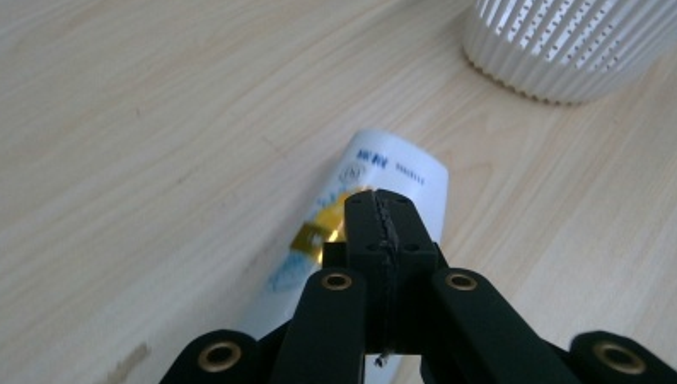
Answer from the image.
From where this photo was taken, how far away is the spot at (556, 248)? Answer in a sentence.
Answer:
The spot at (556, 248) sits about 18.5 centimeters away.
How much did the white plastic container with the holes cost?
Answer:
The photo can't tell me its price.
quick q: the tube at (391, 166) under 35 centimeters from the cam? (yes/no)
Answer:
Yes.
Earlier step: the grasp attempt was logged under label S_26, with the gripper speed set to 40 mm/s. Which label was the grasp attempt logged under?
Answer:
S_26
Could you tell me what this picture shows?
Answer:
A black gripper is held over a white and pale-blue tube or bottle with a gold design, lying on a light wood-grain surface near a white perforated plastic container.
